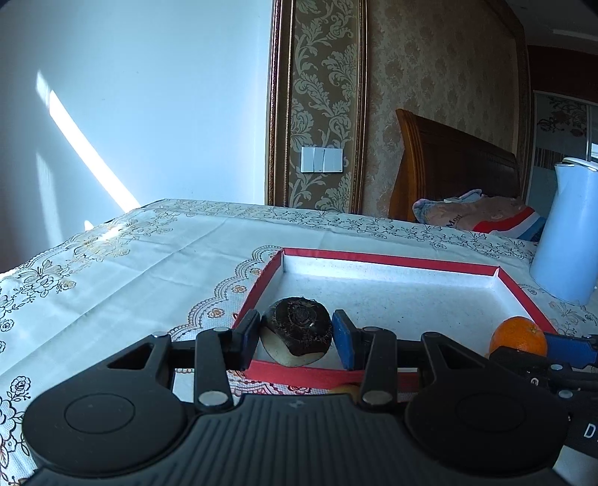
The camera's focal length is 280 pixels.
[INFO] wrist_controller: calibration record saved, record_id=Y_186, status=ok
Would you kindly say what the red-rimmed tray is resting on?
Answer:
The red-rimmed tray is on a table covered with a patterned white tablecloth.
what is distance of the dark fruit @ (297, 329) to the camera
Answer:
13.7 centimeters
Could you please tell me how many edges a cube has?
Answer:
Twelve edges
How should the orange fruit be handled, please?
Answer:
Please hold it gently but securely, as it could roll away or bruise if squeezed too hard.
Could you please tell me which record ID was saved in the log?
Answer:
Y_186
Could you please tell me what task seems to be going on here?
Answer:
The gripper seems to be picking up or placing a dark, round object at the tray.
